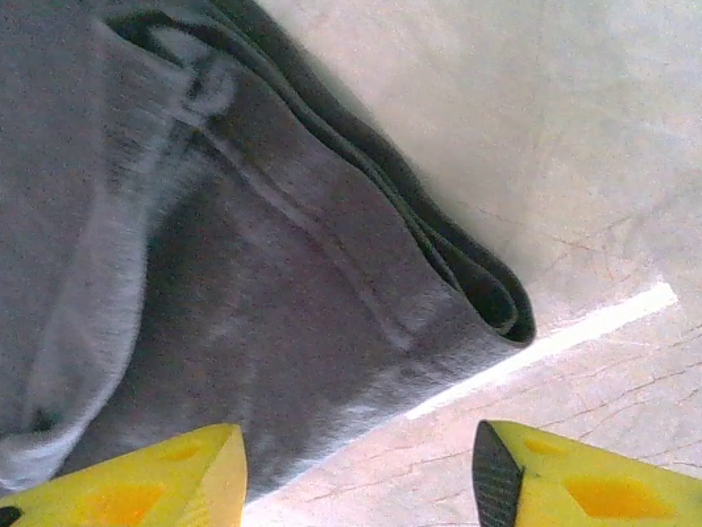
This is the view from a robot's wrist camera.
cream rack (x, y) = no cream rack in this image
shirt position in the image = (266, 253)
